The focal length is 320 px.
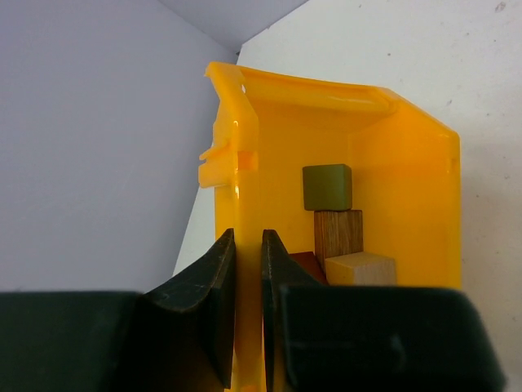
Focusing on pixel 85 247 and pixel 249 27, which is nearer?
pixel 85 247

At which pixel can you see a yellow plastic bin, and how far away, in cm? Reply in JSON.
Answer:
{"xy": [407, 188], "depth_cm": 19.5}

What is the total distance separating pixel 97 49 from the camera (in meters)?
0.532

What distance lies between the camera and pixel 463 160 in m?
0.239

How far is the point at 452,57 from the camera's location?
0.274 m

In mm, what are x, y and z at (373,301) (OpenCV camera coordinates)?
(11, 11, 33)

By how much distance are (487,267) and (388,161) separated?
0.312 ft

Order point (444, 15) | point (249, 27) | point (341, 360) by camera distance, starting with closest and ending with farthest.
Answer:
point (341, 360), point (444, 15), point (249, 27)

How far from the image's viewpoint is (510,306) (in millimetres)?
191

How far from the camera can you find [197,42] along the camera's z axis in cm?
64.2

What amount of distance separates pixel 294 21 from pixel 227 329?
54.8 centimetres

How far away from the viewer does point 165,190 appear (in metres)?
0.604

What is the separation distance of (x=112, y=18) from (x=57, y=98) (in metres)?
0.173

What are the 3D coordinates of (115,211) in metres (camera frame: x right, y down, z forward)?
(-0.262, 0.023, 0.549)

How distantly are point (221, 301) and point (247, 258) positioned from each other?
0.042 meters

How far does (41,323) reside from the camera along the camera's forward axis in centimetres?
3.2

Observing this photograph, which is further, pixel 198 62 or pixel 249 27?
pixel 198 62

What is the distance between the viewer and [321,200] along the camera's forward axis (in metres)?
0.219
